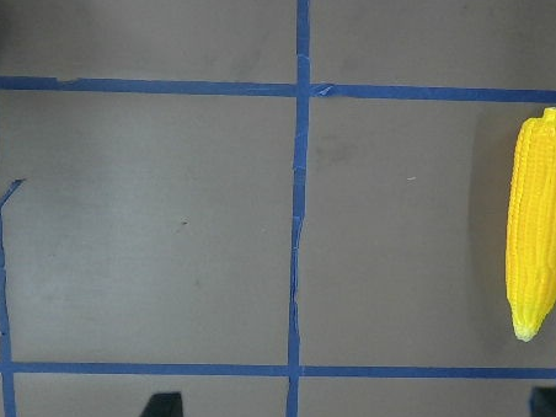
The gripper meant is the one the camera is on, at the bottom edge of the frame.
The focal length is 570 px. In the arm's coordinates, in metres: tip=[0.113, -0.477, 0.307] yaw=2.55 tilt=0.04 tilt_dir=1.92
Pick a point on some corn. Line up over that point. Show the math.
Corn: pixel (550, 153)
Spot straight below the gripper: (316, 219)
Offset right in the picture ≈ 0.170 m
Offset up in the picture ≈ 0.053 m
Picture right, in the arm's axes = (cos(yaw), sin(yaw)) = (cos(2.55), sin(2.55)) = (-0.830, 0.558)
Picture up, in the arm's axes = (-sin(yaw), cos(yaw)) = (-0.558, -0.830)
Move = offset right × picture right + offset up × picture up = 0.170 × (-0.830, 0.558) + 0.053 × (-0.558, -0.830) = (-0.171, 0.051) m
Goal = tip + move = (0.113, -0.477) + (-0.171, 0.051) = (-0.058, -0.426) m
Length of the move = √((-0.171)² + 0.051²) = 0.178 m
Lined up before the move (within 0.02 m)? 0.178 ≥ 0.02, so no
